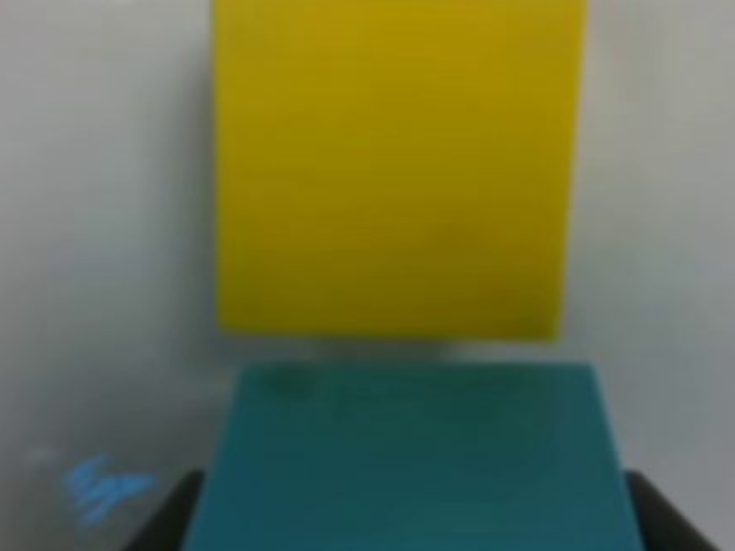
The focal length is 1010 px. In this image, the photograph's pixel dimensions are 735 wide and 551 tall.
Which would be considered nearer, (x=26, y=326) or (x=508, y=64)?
(x=508, y=64)

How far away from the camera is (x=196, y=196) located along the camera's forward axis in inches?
6.18

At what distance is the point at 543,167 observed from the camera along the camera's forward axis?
0.114 m

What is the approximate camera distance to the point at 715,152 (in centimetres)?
15.2

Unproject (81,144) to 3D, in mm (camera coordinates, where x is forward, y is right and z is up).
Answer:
(157, -44, 20)

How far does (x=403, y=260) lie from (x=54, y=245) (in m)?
0.070

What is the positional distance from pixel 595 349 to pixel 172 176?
2.80 inches

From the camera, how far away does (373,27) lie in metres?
0.111

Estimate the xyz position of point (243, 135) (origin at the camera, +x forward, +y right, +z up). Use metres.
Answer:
(0.114, -0.014, 0.016)

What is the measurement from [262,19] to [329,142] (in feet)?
0.049

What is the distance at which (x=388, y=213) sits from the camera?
0.377ft

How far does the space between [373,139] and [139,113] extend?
2.19 inches

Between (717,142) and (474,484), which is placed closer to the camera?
(474,484)

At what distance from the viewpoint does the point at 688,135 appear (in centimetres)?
15.2

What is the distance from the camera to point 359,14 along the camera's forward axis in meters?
0.111

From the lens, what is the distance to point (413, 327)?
118mm

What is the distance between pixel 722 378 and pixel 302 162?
0.269 ft

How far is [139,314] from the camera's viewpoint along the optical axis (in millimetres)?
162

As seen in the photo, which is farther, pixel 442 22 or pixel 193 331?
pixel 193 331

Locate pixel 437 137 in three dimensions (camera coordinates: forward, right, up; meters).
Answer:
(0.113, 0.008, 0.015)

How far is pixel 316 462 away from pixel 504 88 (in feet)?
0.149
